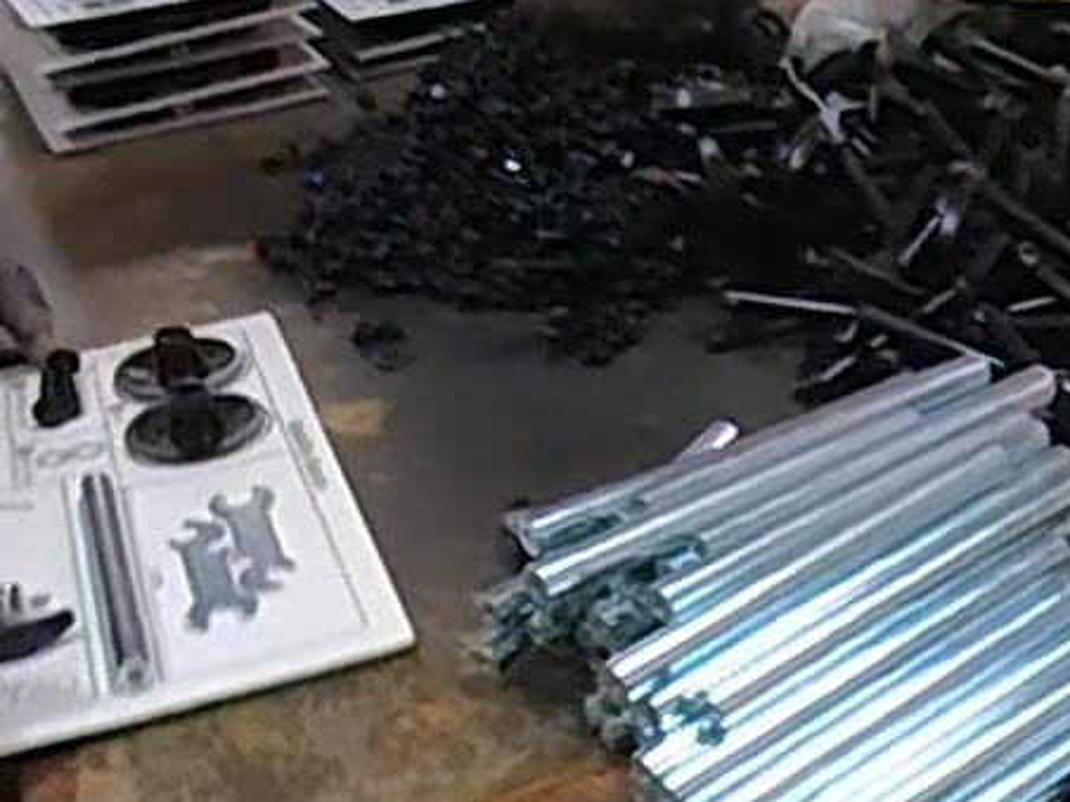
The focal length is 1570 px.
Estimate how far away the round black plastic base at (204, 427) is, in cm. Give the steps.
Edges: (124, 445), (264, 408)
Physical size ≈ 7.6 cm
Size in the image = √((264 - 124)² + (445 - 408)²) = 145 px
Distance = focal length · physical size / size in the image = 1570 · 7.6 / 145 = 82.3 cm
